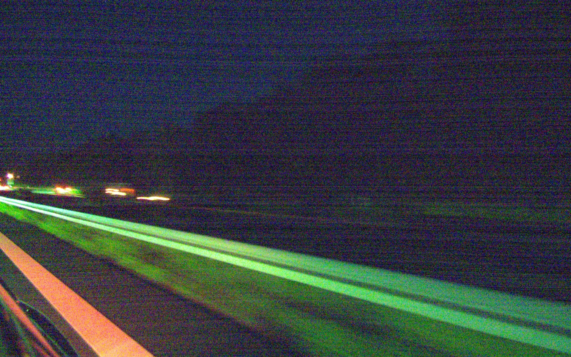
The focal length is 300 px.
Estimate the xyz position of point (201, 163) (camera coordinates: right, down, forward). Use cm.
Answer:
(-1187, -200, 4446)

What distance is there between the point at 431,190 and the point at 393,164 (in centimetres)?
374

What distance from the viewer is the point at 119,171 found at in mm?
67011

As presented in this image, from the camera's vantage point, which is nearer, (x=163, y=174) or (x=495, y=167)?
(x=495, y=167)

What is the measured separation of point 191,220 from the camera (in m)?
12.9

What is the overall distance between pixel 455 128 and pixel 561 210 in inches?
344

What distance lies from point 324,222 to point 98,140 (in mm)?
82320

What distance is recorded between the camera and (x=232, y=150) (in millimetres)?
41139

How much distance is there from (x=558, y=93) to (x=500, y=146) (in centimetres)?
435

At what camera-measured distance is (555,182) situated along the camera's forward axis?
19.2 meters

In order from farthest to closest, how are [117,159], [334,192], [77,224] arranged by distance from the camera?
[117,159]
[334,192]
[77,224]

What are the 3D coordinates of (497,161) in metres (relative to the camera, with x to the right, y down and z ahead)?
(15.56, -1.15, 21.28)

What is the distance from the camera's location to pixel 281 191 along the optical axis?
33.7 metres

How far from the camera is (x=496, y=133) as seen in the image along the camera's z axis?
20.8 m

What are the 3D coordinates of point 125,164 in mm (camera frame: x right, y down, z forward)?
(-33240, -2781, 63410)

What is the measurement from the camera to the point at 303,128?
32935 mm

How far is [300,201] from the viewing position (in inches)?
1208

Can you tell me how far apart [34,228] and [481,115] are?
26464mm

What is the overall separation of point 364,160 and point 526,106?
1227cm

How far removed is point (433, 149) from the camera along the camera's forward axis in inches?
923

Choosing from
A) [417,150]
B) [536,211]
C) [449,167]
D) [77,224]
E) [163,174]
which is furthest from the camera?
[163,174]

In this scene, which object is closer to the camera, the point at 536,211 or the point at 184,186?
the point at 536,211

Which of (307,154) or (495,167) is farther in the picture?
(307,154)
